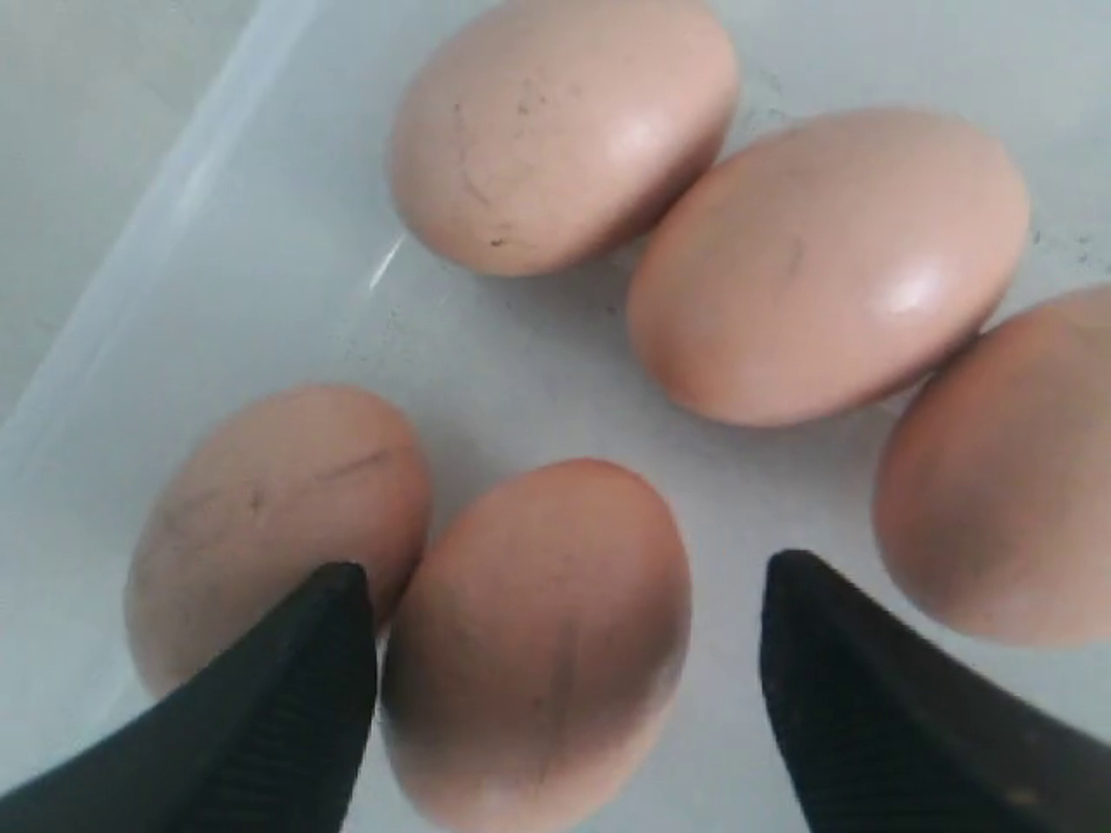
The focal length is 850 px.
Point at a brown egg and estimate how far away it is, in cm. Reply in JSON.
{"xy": [851, 247], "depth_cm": 11.6}
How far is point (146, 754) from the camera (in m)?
0.074
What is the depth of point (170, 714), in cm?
8.1
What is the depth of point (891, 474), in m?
0.125
